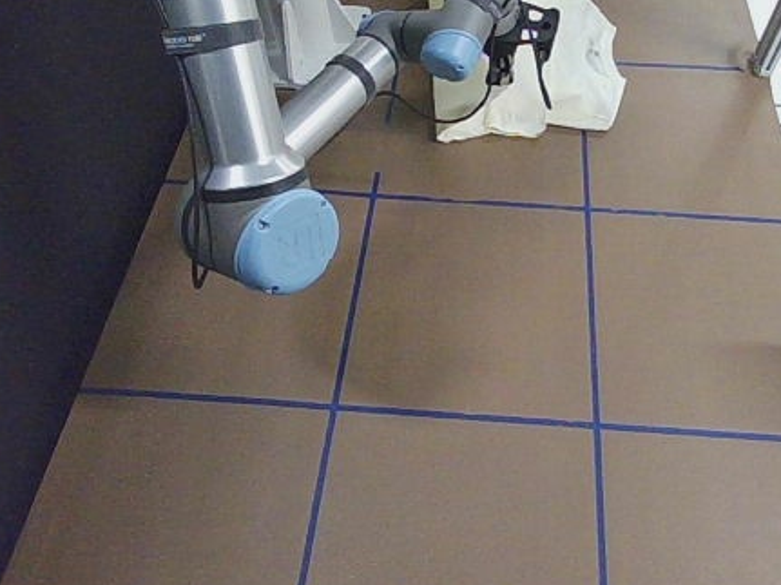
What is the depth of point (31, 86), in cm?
93.2
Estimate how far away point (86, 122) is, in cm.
107.3
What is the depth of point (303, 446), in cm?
98.5
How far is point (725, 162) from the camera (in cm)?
130.4
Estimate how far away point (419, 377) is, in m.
1.05
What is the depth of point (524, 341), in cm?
108.5
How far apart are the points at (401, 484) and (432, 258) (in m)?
0.38
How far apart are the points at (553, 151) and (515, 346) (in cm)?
42.2
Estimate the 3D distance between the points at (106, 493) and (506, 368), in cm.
60.5
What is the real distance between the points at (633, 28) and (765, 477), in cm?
98.8
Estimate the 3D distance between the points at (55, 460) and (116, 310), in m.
0.24
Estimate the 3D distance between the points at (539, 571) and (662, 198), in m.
0.68
